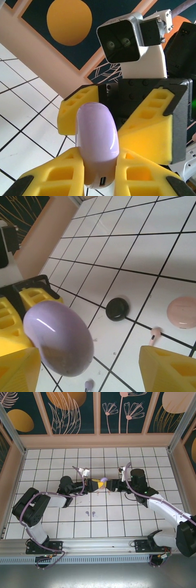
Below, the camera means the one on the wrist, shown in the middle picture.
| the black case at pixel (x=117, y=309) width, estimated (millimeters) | 47 |
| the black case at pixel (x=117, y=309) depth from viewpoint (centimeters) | 31.7 |
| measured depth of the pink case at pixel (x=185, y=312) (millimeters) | 233 |
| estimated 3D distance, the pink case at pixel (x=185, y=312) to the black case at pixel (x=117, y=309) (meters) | 0.118 |
